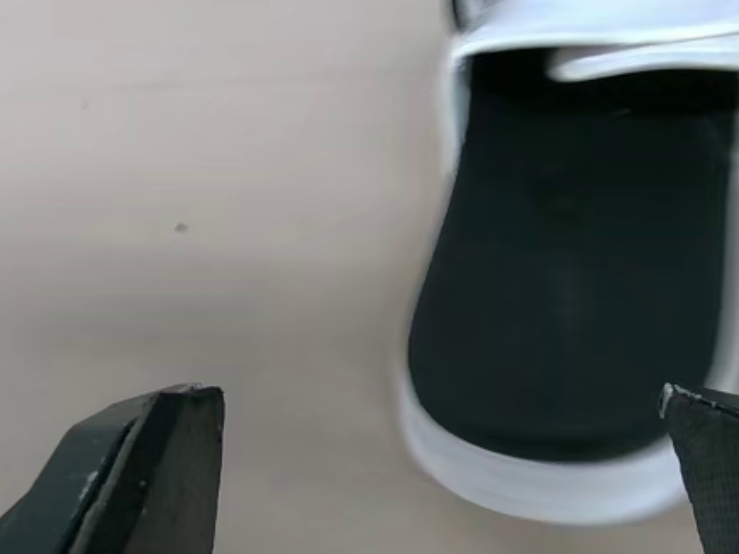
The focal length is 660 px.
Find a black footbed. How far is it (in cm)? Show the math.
Location: (556, 192)
Opposite edges: (438, 242), (722, 276)
Apparent size = √((722 − 438)² + (276 − 242)²) = 286 px
Real size ≈ 6.6 cm
Distance from the camera = focal length × real size / apparent size = 660 × 6.6 / 286 = 15.2 cm
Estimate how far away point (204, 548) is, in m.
0.09
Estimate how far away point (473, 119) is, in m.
0.18
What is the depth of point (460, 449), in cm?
14.3
